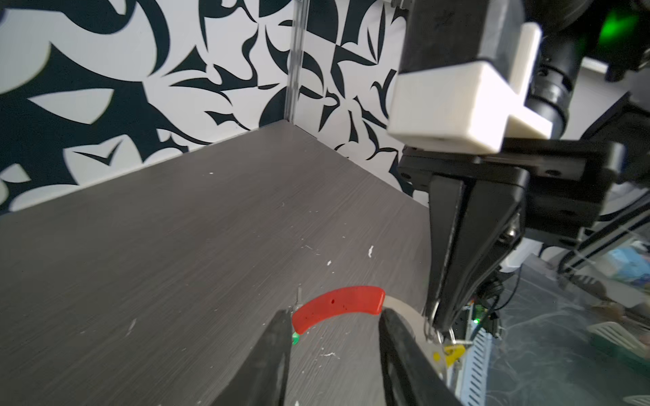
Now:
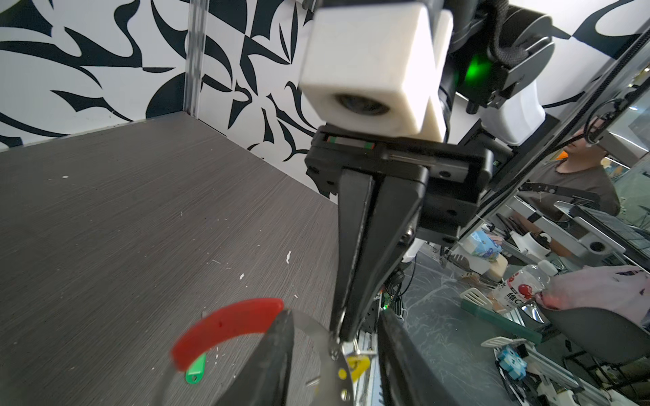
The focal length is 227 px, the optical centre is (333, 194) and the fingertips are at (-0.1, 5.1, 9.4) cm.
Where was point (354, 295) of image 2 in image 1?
[448, 289]
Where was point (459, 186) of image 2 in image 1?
[576, 184]
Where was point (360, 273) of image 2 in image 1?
[453, 270]
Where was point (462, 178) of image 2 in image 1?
[577, 176]
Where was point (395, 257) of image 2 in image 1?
[494, 258]
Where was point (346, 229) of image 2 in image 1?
[438, 229]
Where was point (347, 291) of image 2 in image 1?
[441, 285]
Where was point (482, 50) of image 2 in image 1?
[623, 2]
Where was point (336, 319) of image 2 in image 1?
[430, 308]
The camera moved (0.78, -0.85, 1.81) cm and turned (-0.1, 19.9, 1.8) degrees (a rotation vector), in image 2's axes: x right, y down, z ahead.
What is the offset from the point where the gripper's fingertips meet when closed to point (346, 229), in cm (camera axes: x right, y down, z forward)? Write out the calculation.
Match in image 1: (438, 229)
Lens distortion: small
Without the rotation = (438, 229) rotated by (0.1, -19.9, -1.8) degrees = (353, 224)
Disparity in x = 353 - 346 = 7 px, too small to triangulate
Depth ≈ 12.0 cm
Right of the camera ≈ 0.7 cm
Down from the camera ≈ 1.7 cm
From the fingertips = (right, down, depth) - fingertips = (0.7, 1.7, 12.0) - (-0.1, 5.1, 9.4) = (0.8, -3.4, 2.6) cm
Would the fingertips close on that exact spot? no
